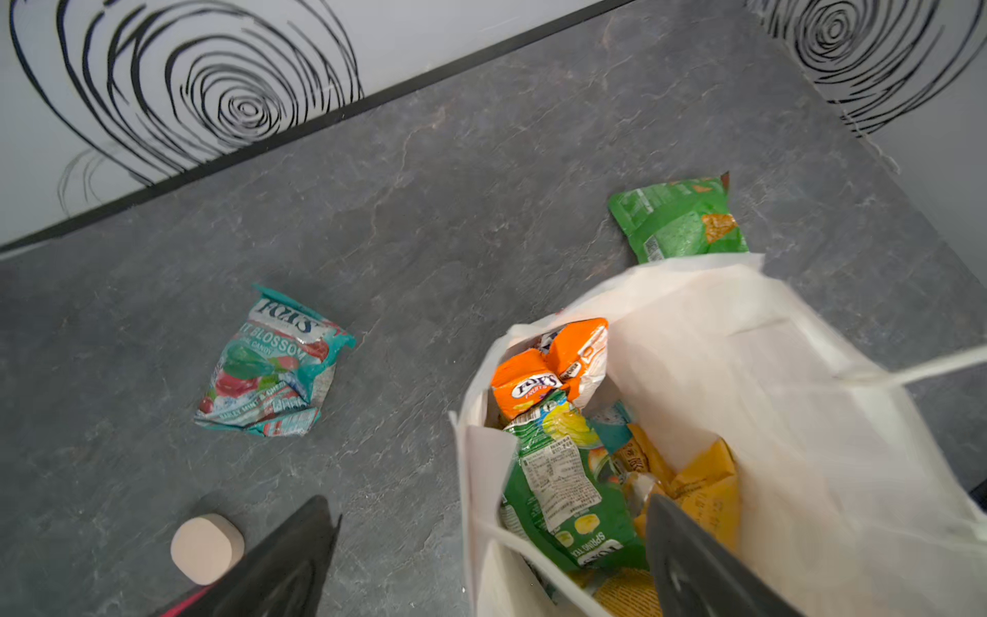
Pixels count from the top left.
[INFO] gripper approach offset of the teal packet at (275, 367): 21 centimetres.
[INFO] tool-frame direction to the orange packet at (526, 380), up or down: Down.
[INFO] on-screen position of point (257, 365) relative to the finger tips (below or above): Above.
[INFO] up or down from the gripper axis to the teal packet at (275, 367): Down.
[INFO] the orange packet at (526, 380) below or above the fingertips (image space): Above.
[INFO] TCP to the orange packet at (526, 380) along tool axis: 15 centimetres.
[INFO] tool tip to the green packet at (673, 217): 37 centimetres.
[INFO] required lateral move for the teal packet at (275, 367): Left.
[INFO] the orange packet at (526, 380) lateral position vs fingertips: Right 3 centimetres.
